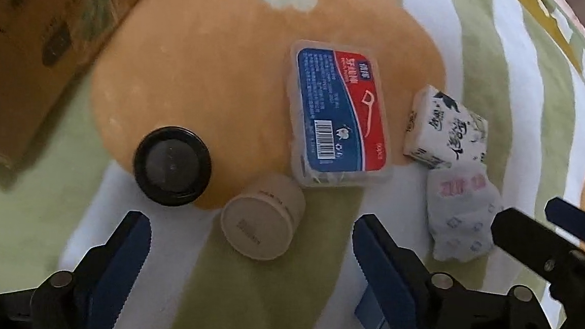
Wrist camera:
Edge to edge, how wide is the round black lid at [172, 160]?
I'd say 0.038 metres.
I want to know how far the round black lid at [172, 160] is from the camera.
Estimated at 0.149 metres.
